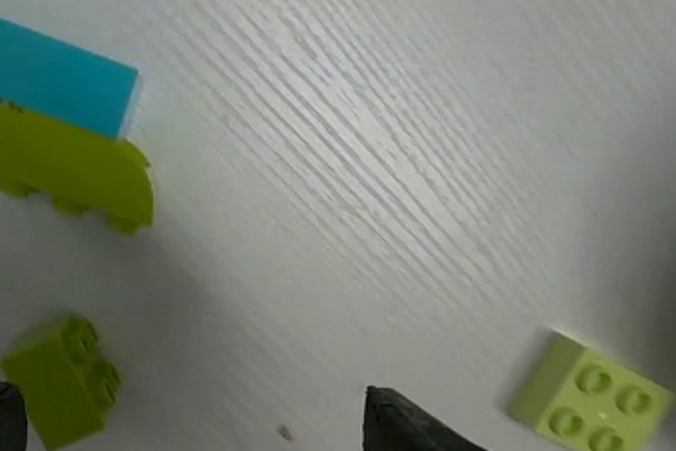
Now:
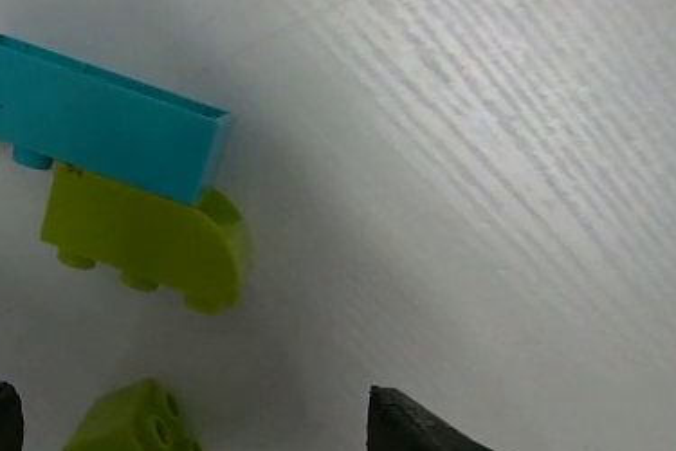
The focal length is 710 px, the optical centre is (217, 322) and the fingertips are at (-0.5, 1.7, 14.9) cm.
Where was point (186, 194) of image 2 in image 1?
[111, 131]
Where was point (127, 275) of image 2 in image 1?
[58, 200]
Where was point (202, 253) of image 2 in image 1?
[126, 181]
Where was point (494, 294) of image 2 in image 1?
[356, 230]
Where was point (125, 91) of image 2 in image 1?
[60, 45]
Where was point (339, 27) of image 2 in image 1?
[229, 10]
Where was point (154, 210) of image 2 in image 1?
[84, 143]
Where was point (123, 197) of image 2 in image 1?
[58, 131]
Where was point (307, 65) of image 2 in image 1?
[203, 39]
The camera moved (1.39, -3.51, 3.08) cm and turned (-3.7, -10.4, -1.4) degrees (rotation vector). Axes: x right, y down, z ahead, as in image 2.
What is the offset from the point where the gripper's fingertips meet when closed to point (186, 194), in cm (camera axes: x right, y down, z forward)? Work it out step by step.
Match in image 1: (111, 131)
Lens distortion: small
Without the rotation = (111, 131) rotated by (3.7, 10.4, 1.4) degrees = (245, 82)
Shift in y = 82 - 194 = -112 px
Pixels from centre = 82 - 322 = -240 px
Depth = (focal length * move down - pixels from centre * move ahead) / shift = (710 * (-3.51) - (-240) * 3.08) / (-112) = (-2492.1 - (-739.2)) / (-112) = -1752.9 / (-112) = 15.7 cm
Right of the camera = (x - centre x) * depth / focal length = (186 - 217) * 15.7 / 710 = -0.7 cm
Down from the camera = (y - centre y) * depth / focal length = (194 - 322) * 15.7 / 710 = -2.8 cm
Offset = (right, down, depth) - fingertips = (-0.7, -2.8, 15.7) - (-0.5, 1.7, 14.9) = (-0.2, -4.5, 0.8) cm
Between the fingers? no
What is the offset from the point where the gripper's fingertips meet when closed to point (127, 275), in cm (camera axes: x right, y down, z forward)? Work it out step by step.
Match in image 1: (58, 200)
Lens distortion: small
Without the rotation = (58, 200) rotated by (3.7, 10.4, 1.4) degrees = (192, 153)
Shift in y = 153 - 275 = -122 px
Pixels from centre = 153 - 322 = -169 px
Depth = (focal length * move down - pixels from centre * move ahead) / shift = (710 * (-3.51) - (-169) * 3.08) / (-122) = (-2492.1 - (-520.52)) / (-122) = -1971.58 / (-122) = 16.2 cm
Right of the camera = (x - centre x) * depth / focal length = (127 - 217) * 16.2 / 710 = -2.1 cm
Down from the camera = (y - centre y) * depth / focal length = (275 - 322) * 16.2 / 710 = -1.1 cm
Offset = (right, down, depth) - fingertips = (-2.1, -1.1, 16.2) - (-0.5, 1.7, 14.9) = (-1.6, -2.8, 1.3) cm
Between the fingers? no
